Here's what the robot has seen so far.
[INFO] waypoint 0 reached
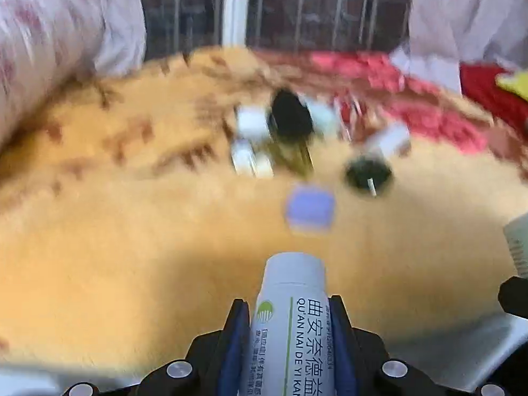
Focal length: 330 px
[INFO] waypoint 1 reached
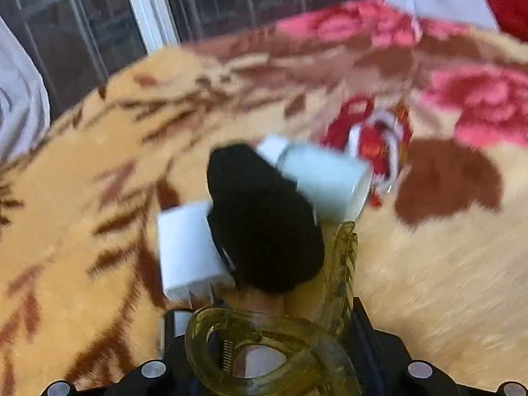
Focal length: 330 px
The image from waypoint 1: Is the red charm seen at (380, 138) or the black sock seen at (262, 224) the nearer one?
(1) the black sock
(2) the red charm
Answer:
(1)
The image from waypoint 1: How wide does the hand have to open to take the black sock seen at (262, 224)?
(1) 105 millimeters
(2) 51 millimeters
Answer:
(2)
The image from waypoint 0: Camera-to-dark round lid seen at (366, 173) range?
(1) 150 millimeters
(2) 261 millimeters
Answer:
(2)
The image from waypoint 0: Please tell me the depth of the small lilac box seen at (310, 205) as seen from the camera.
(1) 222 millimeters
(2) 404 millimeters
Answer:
(1)
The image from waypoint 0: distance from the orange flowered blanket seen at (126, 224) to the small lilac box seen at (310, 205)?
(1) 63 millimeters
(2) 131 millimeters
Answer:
(2)
